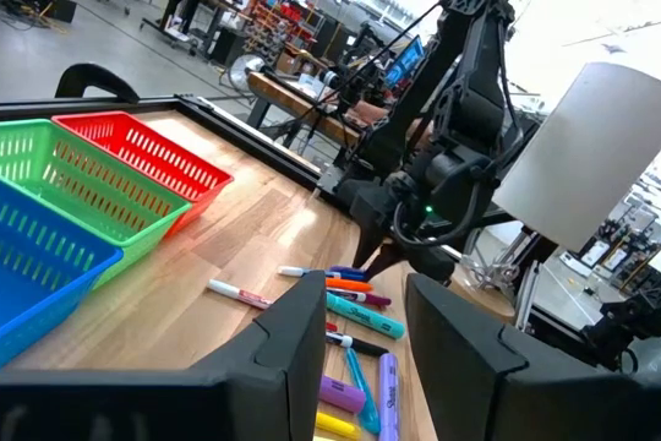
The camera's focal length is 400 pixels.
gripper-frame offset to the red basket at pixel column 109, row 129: 27 cm to the left; 0 cm up; 36 cm forward
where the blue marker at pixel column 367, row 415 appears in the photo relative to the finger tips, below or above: below
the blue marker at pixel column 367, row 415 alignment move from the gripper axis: 1 cm to the right; 21 cm down
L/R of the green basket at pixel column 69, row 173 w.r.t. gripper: left
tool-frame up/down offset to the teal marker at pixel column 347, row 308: 19 cm down
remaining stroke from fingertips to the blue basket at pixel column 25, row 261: 15 cm
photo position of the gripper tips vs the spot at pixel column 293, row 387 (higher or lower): higher
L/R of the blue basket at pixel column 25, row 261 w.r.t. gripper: left
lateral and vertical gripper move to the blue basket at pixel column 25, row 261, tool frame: 22 cm to the left; 6 cm down
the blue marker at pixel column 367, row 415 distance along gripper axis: 16 cm
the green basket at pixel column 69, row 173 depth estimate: 36 cm
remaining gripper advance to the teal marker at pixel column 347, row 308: 29 cm
